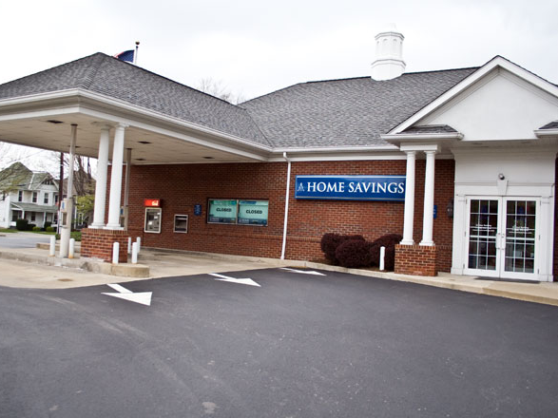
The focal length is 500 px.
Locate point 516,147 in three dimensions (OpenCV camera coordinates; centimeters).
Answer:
(655, -169, 1381)

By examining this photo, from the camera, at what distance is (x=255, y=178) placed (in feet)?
60.2

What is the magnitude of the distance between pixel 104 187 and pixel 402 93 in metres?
12.0

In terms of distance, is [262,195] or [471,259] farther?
[262,195]

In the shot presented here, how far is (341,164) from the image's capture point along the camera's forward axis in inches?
655

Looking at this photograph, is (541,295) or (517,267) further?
(517,267)

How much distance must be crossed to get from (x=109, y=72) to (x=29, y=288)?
6.69 meters

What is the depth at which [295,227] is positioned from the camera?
17.4 metres

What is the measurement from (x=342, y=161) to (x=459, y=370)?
1164 cm

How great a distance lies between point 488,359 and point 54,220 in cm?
6664

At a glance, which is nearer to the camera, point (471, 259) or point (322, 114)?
point (471, 259)

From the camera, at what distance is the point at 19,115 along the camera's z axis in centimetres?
1275

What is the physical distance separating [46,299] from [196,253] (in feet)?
36.6

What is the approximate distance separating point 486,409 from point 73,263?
34.4 ft

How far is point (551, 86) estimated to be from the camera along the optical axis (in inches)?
491

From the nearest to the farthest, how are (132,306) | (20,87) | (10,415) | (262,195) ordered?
(10,415)
(132,306)
(20,87)
(262,195)

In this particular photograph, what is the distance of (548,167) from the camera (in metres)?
13.6

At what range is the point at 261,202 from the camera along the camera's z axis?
18.2 metres

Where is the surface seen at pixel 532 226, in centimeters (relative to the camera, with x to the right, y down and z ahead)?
(695, 48, 1371)

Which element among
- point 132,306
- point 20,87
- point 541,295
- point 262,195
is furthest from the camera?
point 262,195

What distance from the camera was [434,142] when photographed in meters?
13.7

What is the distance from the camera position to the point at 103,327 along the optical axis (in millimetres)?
6512

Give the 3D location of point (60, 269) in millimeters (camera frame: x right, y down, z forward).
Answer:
(-5304, 1464, 12249)
